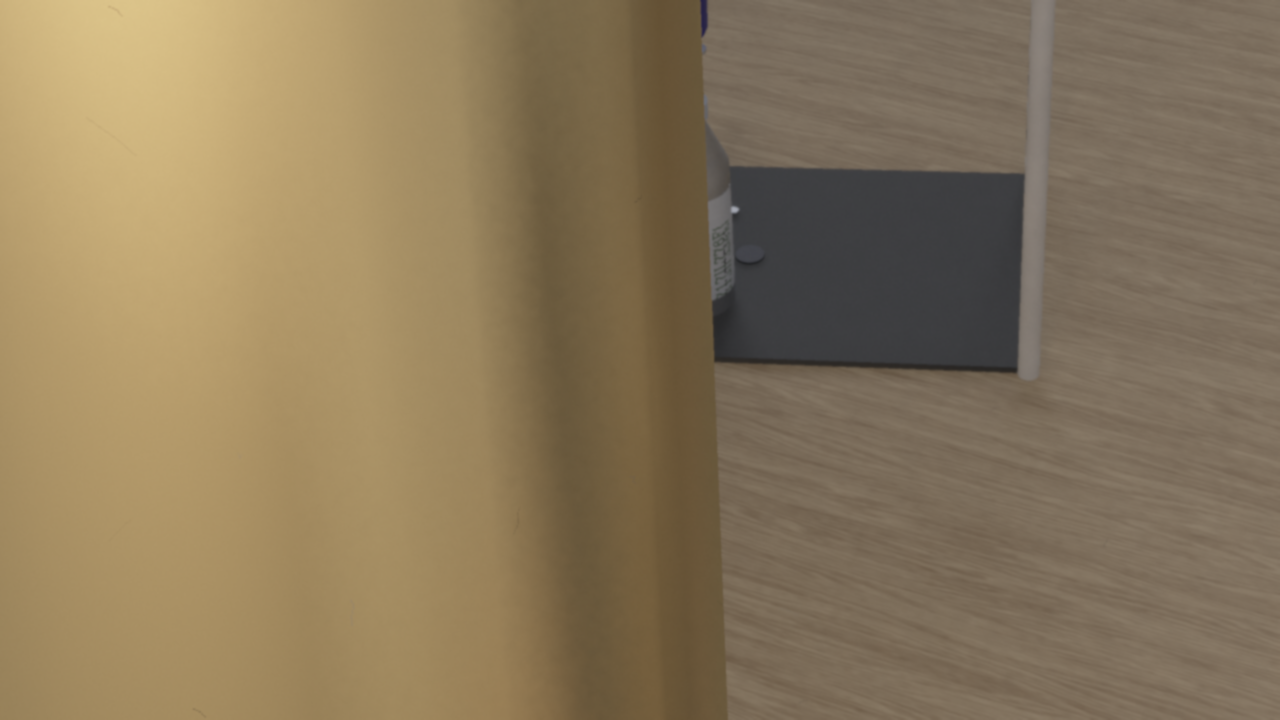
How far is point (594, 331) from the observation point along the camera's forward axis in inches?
8.54

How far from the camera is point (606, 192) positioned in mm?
214

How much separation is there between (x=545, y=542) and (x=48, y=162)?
0.051 m

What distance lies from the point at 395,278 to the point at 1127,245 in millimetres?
1863

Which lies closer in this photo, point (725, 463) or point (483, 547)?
point (483, 547)

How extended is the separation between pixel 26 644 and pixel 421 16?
62 millimetres

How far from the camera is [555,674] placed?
0.731ft

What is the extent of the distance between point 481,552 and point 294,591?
15 millimetres

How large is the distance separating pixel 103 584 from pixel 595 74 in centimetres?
5.6

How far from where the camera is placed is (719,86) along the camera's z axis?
2235 mm

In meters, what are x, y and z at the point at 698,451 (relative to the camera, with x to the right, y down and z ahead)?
(0.005, 0.008, 0.238)

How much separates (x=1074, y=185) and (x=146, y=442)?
1928 millimetres

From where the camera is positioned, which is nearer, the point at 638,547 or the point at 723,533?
the point at 638,547

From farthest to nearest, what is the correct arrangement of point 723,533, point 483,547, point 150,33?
point 723,533, point 483,547, point 150,33

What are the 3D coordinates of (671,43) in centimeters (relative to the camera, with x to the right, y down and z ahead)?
(0.3, -2.7, 22.2)

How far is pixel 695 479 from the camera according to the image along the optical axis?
0.238 m

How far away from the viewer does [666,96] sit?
22.2 cm

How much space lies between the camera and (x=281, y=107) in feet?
0.645

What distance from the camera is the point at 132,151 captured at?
197 mm

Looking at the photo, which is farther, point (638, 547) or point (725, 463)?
point (725, 463)

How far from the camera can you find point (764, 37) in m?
2.292

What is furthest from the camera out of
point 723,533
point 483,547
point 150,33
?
point 723,533

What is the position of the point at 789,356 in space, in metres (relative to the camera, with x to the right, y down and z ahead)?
(0.109, -0.003, 1.932)
